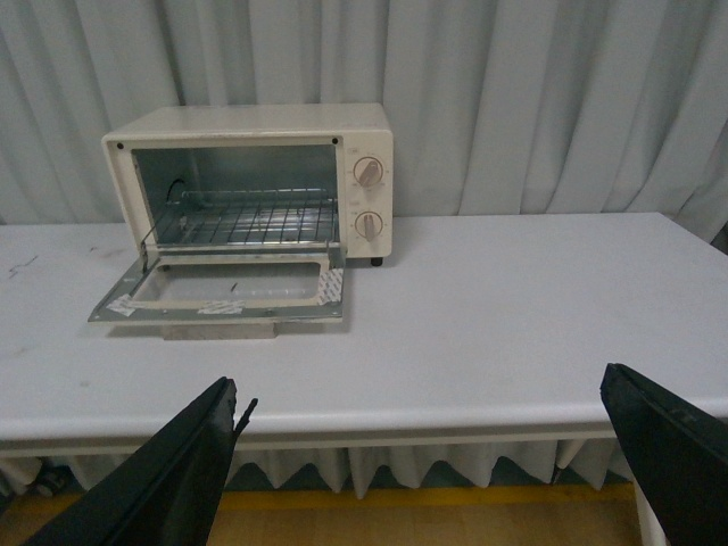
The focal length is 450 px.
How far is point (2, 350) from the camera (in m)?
0.519
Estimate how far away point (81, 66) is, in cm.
68.0
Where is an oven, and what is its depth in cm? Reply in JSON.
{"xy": [251, 204], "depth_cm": 76.4}
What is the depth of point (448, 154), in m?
0.753
